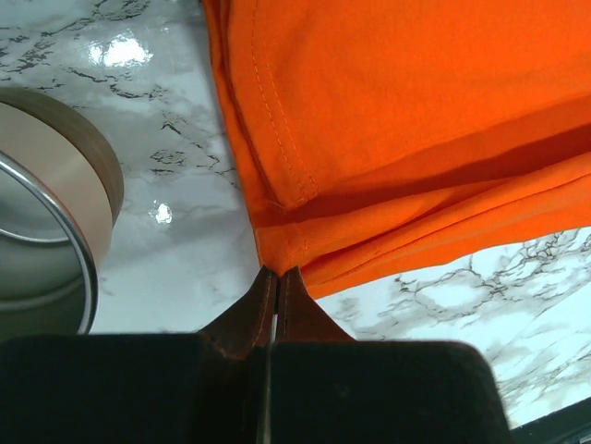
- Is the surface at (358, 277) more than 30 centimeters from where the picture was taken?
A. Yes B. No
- B
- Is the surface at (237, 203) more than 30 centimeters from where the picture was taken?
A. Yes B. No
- B
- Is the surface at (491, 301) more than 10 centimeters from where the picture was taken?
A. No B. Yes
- B
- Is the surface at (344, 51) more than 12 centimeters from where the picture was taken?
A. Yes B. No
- A
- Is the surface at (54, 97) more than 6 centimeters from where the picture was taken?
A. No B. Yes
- B
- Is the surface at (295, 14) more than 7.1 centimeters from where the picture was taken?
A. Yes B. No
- A
